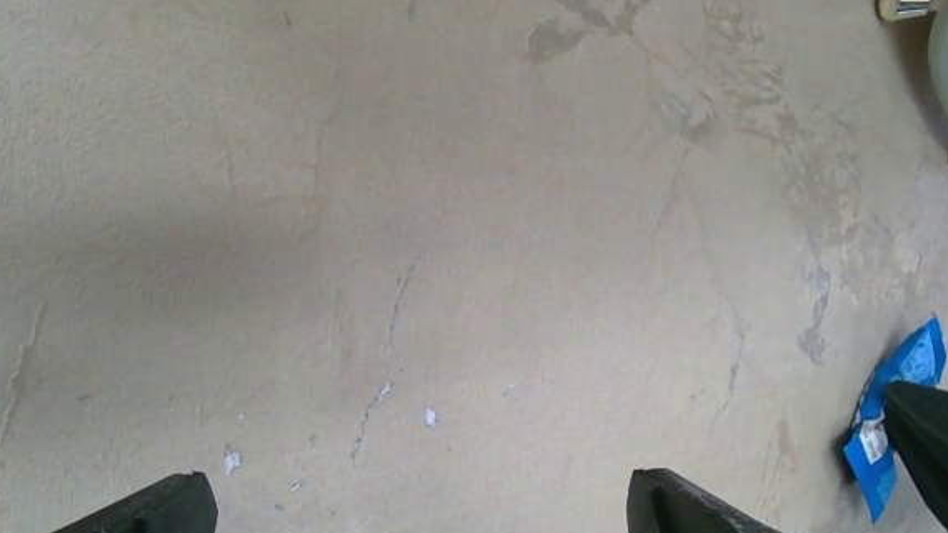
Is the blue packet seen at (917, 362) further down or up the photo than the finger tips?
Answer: up
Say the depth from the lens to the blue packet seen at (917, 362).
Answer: approx. 46.3 cm
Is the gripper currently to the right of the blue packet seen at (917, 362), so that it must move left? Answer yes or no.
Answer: no
